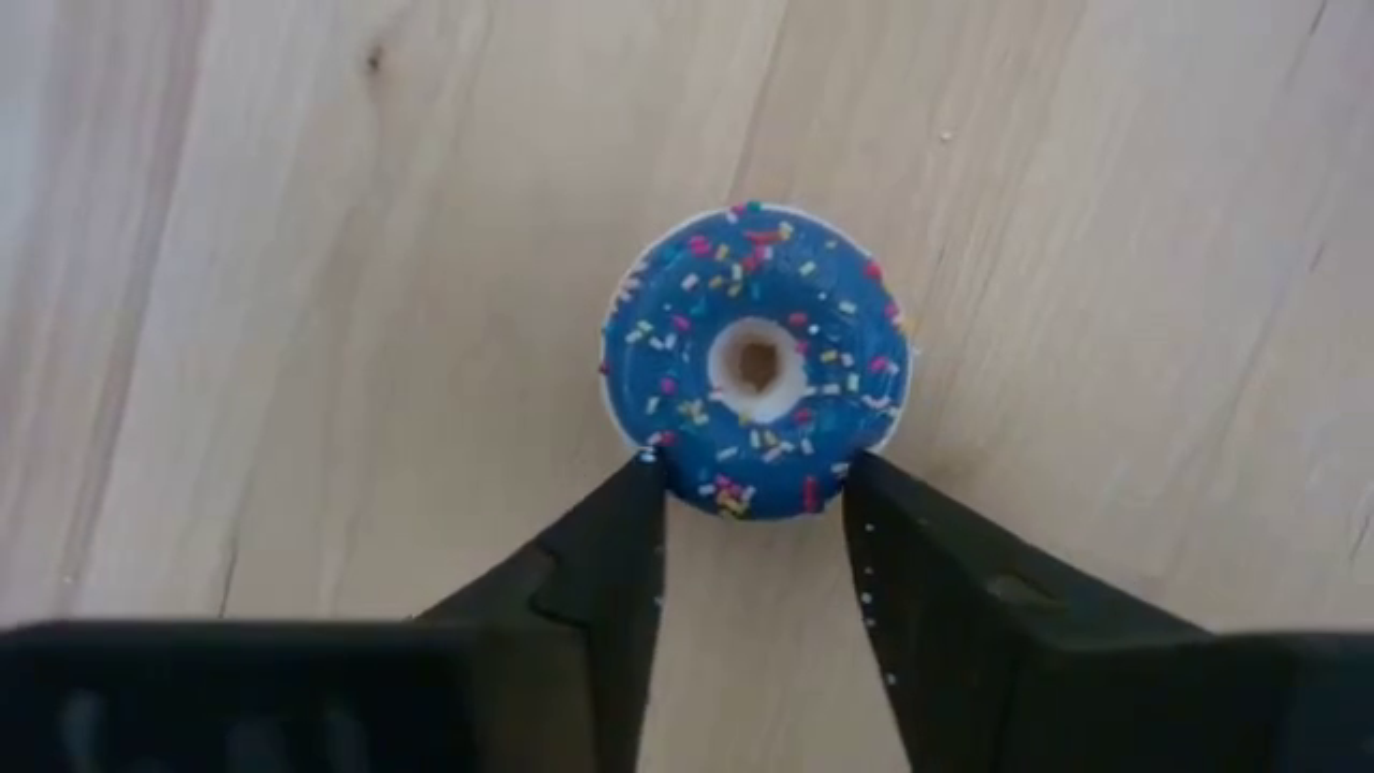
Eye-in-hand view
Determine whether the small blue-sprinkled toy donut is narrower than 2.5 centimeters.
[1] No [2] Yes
[1] No
